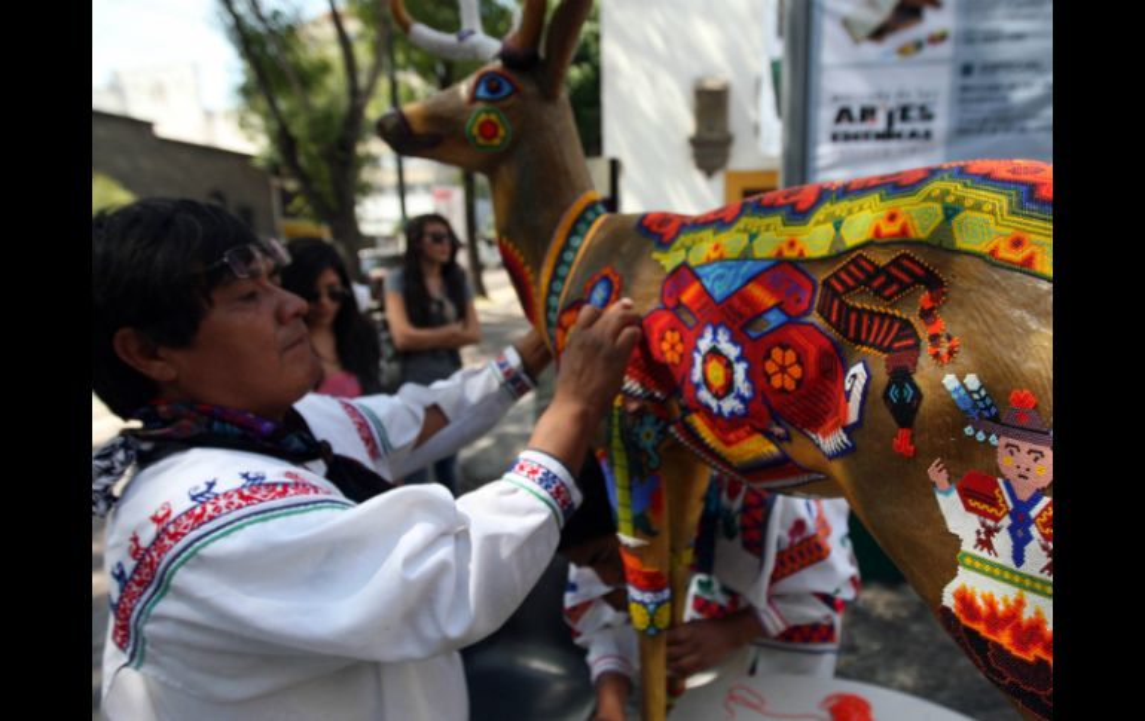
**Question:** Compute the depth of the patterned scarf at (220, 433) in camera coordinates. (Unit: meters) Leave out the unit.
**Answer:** 1.076

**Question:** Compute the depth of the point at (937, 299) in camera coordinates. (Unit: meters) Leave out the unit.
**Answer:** 0.872

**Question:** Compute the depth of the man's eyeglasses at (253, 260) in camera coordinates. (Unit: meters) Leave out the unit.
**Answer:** 1.125

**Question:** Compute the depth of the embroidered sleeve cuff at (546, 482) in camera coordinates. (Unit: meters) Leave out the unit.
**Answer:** 1.022

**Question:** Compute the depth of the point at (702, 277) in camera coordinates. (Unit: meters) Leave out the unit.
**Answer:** 1.085

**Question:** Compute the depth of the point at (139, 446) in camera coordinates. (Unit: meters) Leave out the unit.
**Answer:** 1.067

